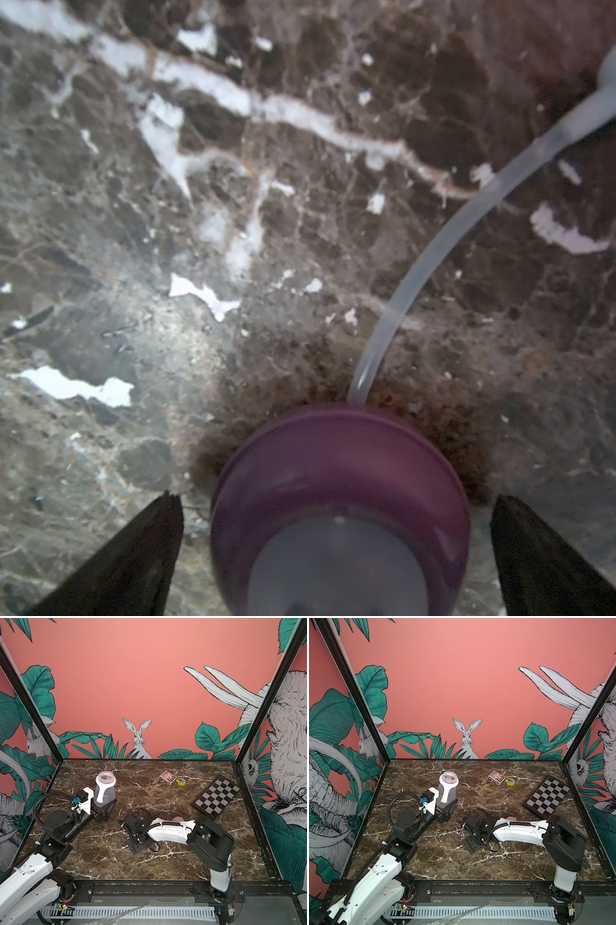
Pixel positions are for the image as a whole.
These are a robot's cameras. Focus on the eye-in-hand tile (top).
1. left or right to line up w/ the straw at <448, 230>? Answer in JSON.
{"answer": "right"}
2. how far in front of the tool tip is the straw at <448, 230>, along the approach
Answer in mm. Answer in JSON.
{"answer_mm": 24}
